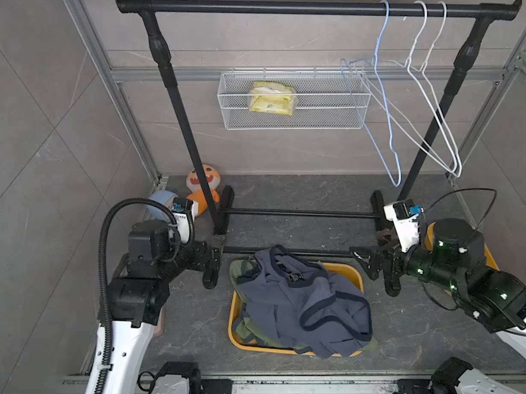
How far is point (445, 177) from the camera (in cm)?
126.8
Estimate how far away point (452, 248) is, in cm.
48.0
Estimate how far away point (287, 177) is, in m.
1.22
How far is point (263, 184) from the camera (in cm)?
123.0
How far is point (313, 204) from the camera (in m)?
1.14
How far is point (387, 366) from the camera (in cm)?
79.9
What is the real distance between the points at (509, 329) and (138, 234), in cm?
56.6
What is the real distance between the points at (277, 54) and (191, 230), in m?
0.60
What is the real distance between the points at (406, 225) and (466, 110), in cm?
71.5
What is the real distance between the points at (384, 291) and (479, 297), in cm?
48.2
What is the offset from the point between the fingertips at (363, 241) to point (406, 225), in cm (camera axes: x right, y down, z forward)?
5.5, -4.2, -9.9
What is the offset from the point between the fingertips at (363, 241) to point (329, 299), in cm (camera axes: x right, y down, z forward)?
-6.8, 13.5, 3.4
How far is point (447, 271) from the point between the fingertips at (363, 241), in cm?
18.4
